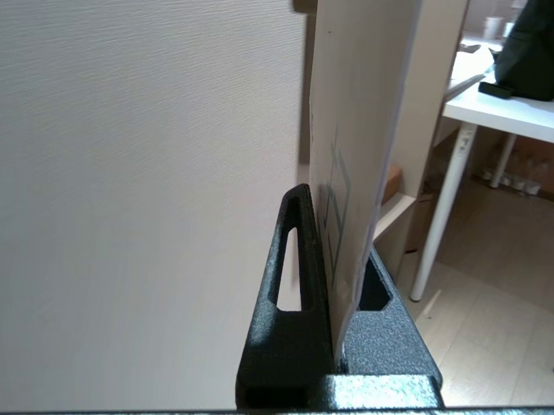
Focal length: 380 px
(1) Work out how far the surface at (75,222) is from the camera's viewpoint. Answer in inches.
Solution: 8.1 inches
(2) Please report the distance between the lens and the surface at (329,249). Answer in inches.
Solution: 3.8 inches
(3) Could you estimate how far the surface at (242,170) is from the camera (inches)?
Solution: 12.0 inches
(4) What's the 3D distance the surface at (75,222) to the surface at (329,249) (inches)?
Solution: 6.5 inches
